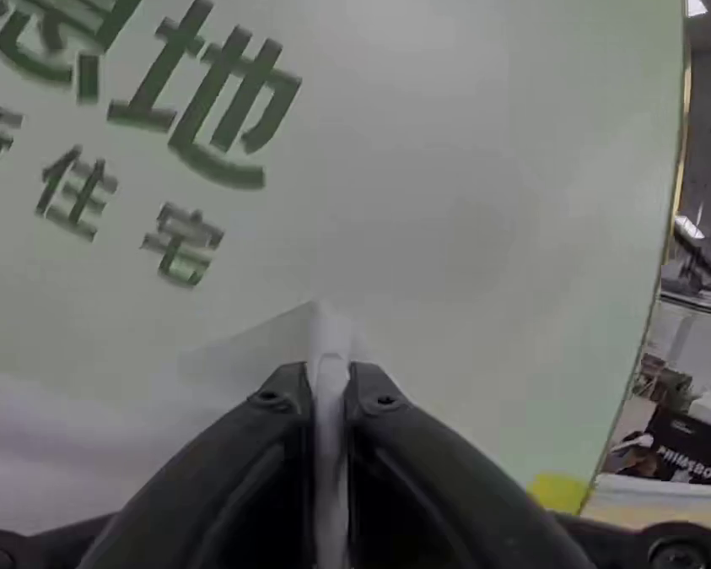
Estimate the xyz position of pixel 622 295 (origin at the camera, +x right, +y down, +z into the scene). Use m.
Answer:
(0.256, 0.023, 0.425)

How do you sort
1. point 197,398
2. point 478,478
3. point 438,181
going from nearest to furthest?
point 478,478, point 197,398, point 438,181

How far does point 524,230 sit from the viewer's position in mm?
357

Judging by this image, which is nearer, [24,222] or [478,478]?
[478,478]

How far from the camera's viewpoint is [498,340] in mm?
356

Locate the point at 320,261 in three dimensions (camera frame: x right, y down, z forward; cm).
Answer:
(-2.0, -1.4, 28.6)

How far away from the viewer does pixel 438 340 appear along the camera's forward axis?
1.085 feet

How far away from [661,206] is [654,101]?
0.12m

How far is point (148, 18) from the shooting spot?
8.75 inches

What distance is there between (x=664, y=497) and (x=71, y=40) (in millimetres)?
797

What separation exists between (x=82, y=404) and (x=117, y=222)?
10.3cm

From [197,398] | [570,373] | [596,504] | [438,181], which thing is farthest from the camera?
[596,504]

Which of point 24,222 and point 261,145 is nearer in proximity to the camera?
point 24,222

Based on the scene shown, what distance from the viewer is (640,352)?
17.71 inches

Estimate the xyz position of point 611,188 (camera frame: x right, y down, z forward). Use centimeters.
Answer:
(24.1, -7.8, 40.5)

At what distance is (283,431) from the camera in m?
0.09

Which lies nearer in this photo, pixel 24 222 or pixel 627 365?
pixel 24 222

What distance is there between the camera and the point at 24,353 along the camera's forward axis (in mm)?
217

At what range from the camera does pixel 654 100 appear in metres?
0.44

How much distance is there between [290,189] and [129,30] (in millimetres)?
131

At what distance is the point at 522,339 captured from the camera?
36.7 cm

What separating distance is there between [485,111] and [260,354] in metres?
0.23

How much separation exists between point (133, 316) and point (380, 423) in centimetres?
19.5
